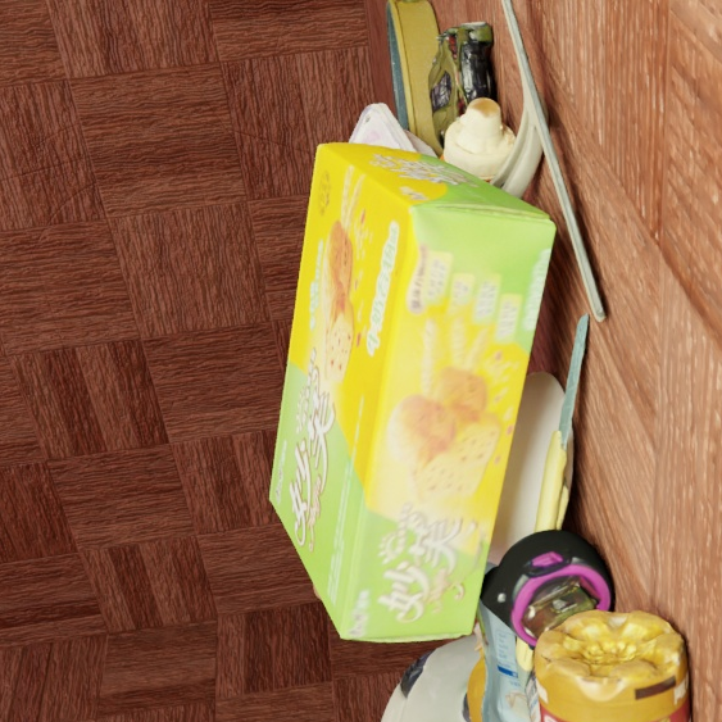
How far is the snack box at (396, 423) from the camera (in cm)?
58.5
